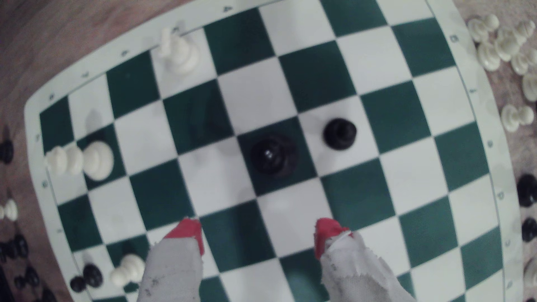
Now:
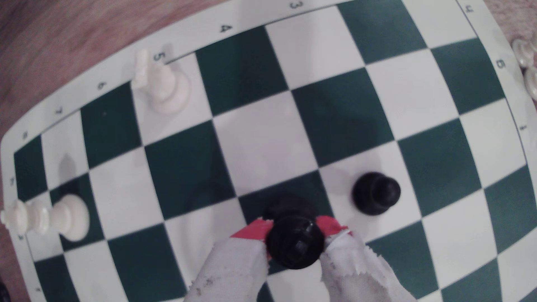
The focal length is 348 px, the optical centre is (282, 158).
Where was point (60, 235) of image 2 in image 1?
[86, 177]
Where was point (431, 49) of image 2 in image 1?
[391, 26]
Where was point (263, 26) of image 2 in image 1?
[257, 8]
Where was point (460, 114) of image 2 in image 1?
[413, 77]
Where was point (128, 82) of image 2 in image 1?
[148, 50]
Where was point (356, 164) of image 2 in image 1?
[326, 112]
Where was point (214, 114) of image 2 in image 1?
[218, 74]
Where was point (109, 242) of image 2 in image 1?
[130, 177]
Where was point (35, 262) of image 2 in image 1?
[59, 206]
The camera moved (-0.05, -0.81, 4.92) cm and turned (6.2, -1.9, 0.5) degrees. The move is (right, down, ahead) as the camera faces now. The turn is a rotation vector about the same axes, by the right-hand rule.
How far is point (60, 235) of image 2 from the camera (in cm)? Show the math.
Same point in image 1: (86, 177)
Lens distortion: too large to triangulate
Depth by eye ≈ 15.4 cm
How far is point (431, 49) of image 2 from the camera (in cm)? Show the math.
Same point in image 1: (391, 26)
Lens distortion: too large to triangulate
Depth by eye ≈ 15.5 cm
